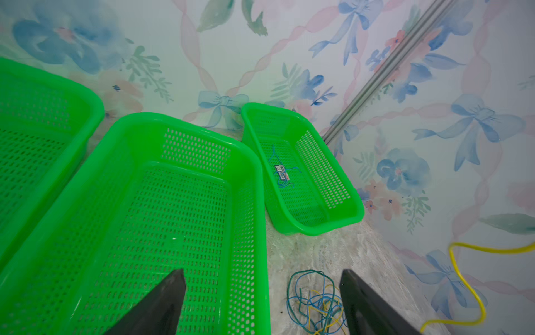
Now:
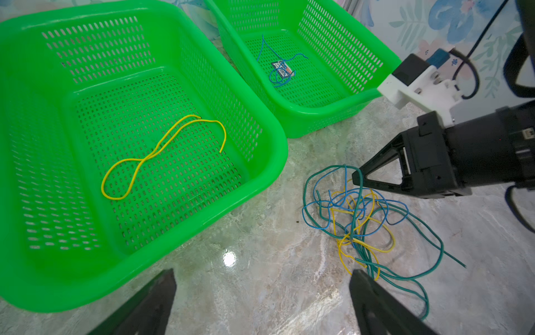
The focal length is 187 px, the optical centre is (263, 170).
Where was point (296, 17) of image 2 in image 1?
[296, 137]
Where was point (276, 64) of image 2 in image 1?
[277, 167]
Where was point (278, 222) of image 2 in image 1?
hidden
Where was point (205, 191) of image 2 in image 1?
[215, 271]
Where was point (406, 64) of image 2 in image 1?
moved
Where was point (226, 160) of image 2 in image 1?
[233, 244]
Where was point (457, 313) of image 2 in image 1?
out of view
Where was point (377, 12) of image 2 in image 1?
[346, 148]
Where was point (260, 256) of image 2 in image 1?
out of view
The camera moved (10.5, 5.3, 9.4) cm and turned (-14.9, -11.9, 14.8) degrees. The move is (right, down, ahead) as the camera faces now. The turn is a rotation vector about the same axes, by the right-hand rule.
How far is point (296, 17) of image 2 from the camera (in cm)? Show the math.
Match in image 1: (296, 137)
Lens distortion: small, but non-square pixels can throw off triangulation
Depth ≈ 47.3 cm
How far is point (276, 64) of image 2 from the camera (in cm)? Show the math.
Match in image 1: (277, 167)
Lens distortion: small, but non-square pixels can throw off triangulation
Depth ≈ 43.2 cm
